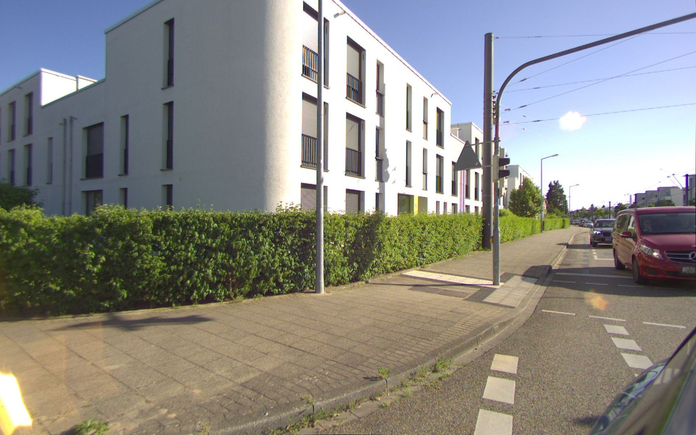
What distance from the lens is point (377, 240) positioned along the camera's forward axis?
8498 millimetres

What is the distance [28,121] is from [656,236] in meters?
29.7

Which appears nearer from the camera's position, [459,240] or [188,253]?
[188,253]

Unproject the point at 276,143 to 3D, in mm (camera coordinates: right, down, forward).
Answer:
(-2033, -2037, 10860)

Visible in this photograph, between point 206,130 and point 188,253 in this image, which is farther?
point 206,130

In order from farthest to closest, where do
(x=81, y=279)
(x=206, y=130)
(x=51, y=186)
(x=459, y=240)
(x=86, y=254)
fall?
(x=51, y=186)
(x=459, y=240)
(x=206, y=130)
(x=81, y=279)
(x=86, y=254)

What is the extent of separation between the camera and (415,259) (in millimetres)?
10837

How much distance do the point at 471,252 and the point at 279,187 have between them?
28.5ft

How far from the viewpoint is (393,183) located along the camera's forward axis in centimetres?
1708

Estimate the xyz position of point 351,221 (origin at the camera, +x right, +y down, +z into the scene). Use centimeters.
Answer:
(16, 17, 760)

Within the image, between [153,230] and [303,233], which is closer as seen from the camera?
[153,230]

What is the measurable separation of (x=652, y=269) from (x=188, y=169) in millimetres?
13335

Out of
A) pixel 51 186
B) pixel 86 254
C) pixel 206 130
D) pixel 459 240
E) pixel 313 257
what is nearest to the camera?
pixel 86 254

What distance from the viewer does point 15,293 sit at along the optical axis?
5.26m

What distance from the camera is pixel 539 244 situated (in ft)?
65.4

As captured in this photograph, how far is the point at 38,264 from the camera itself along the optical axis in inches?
199

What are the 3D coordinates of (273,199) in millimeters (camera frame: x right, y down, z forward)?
(-2097, -396, 10785)

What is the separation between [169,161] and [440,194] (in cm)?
1582

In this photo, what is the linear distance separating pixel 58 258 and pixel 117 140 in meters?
11.6

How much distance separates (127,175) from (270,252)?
36.2 feet

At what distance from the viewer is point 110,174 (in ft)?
49.9

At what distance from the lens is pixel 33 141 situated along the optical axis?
797 inches

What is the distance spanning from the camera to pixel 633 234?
9.69 meters
